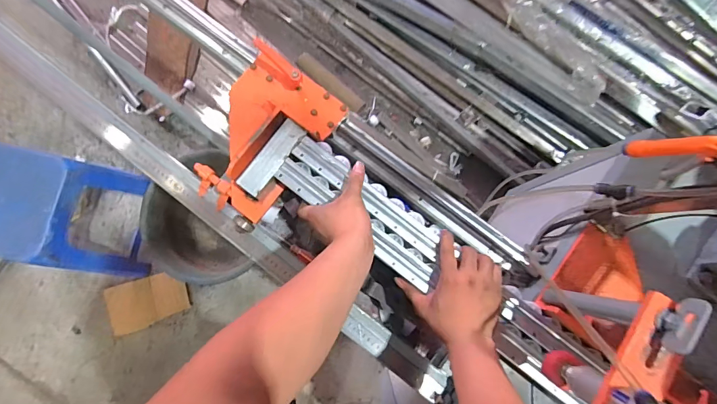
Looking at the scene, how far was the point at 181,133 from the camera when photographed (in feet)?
4.528

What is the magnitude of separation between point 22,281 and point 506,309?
1.508 metres

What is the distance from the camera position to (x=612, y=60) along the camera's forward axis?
1.290m

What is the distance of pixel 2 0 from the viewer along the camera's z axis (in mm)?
1443

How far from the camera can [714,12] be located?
1.199 m

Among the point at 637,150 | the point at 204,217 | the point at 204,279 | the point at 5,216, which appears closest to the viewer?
the point at 637,150

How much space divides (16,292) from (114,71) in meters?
0.802

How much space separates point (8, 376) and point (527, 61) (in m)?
1.960

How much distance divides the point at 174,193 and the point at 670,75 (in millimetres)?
1481

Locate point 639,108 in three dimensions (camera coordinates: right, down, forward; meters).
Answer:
(0.900, -0.301, 1.263)

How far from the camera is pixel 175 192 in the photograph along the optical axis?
0.703 metres

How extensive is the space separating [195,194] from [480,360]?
21.21 inches

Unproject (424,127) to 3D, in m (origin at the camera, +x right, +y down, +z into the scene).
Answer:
(0.228, -0.255, 1.357)

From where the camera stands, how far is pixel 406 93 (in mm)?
1362

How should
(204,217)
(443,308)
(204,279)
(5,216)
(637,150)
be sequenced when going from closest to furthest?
(637,150)
(443,308)
(204,217)
(5,216)
(204,279)

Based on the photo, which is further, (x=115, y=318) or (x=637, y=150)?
(x=115, y=318)

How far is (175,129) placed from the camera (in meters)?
1.372

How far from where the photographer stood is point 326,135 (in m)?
0.655

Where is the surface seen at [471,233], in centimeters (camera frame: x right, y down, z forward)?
(19.4, 5.4, 67.9)

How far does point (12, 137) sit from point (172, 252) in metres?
0.770

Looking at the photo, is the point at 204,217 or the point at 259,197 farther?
the point at 204,217

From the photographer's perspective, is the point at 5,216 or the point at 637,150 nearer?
the point at 637,150

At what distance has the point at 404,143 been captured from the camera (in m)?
1.346
